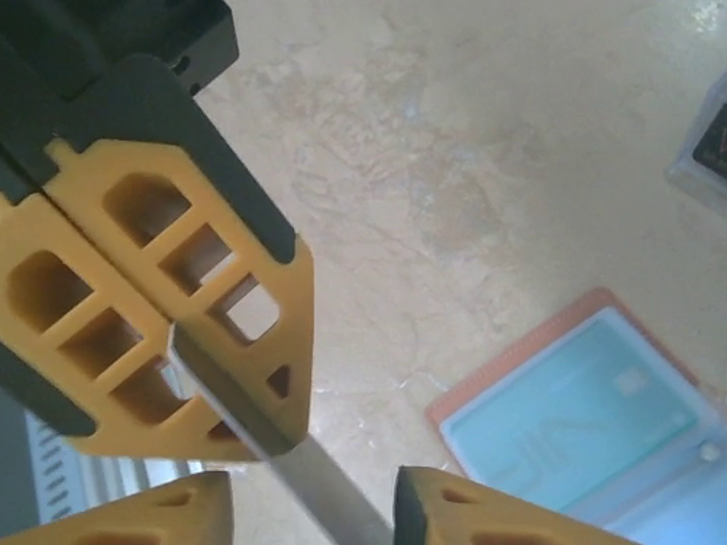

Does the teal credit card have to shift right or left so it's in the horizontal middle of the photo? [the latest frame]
left

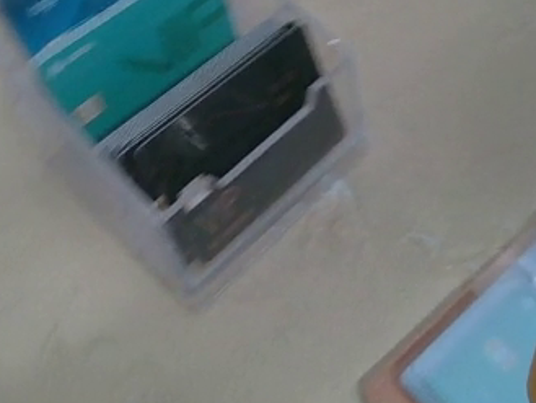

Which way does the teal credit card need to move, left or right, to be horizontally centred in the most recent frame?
right

